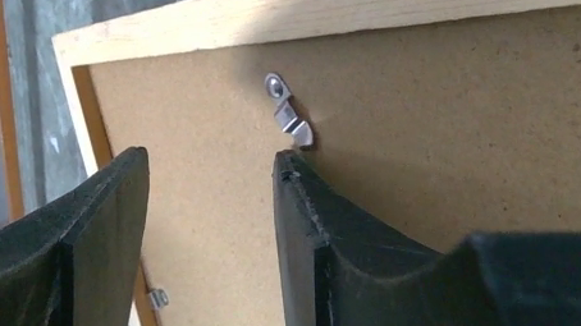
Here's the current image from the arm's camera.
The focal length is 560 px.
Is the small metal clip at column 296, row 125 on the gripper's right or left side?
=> Right
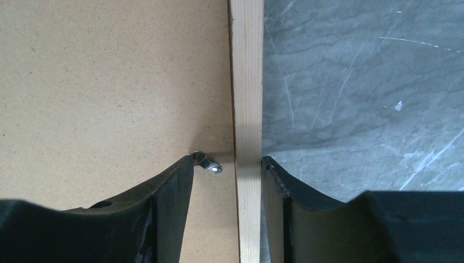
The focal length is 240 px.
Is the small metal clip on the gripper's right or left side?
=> Left
